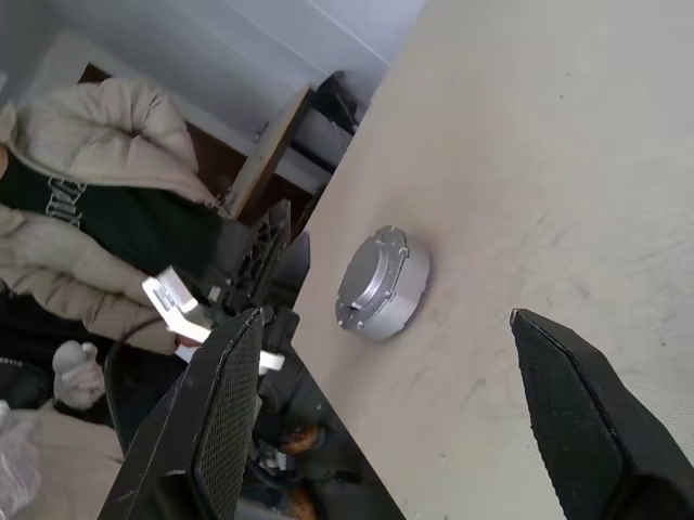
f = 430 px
sensor-to-pale puffy jacket at pixel (98, 141) distance: 104 centimeters.
estimated depth of the surface at (451, 379): 25 centimeters.
far object the surface at (565, 467) vs the surface at (74, 303): The surface at (74, 303).
